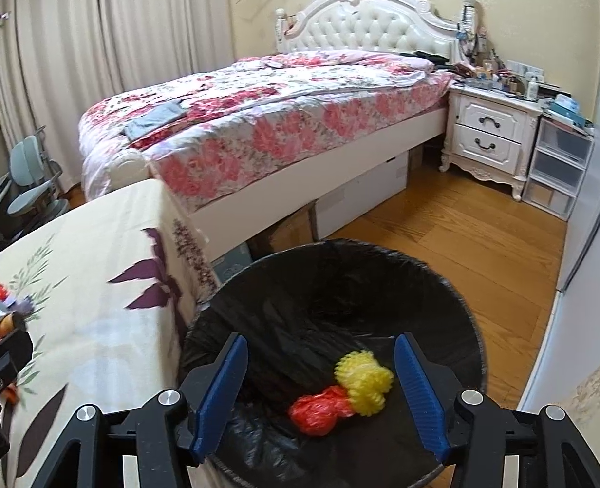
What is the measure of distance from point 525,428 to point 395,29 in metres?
2.331

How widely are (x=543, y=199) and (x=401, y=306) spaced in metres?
1.571

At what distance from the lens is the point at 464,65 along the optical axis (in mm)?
1349

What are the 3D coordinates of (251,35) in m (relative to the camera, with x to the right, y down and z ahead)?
(-0.584, -2.343, 2.757)

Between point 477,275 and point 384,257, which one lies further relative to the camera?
point 477,275

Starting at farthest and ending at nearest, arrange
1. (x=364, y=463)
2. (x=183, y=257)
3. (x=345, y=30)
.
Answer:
(x=345, y=30), (x=183, y=257), (x=364, y=463)

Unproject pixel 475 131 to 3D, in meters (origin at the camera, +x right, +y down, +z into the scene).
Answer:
(0.938, -0.633, 1.354)

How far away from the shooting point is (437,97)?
4.322ft

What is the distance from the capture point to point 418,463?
0.162m

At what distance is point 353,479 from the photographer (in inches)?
6.93

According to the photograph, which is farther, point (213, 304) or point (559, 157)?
point (559, 157)

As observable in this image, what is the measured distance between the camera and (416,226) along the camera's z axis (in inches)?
49.72

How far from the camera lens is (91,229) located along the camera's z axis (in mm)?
310

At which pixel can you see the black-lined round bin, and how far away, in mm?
(467,320), 233 mm

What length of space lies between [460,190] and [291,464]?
1626 mm

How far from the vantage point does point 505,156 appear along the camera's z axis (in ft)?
4.220

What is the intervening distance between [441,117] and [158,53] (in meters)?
2.561

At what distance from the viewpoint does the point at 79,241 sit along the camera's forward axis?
29.3 cm
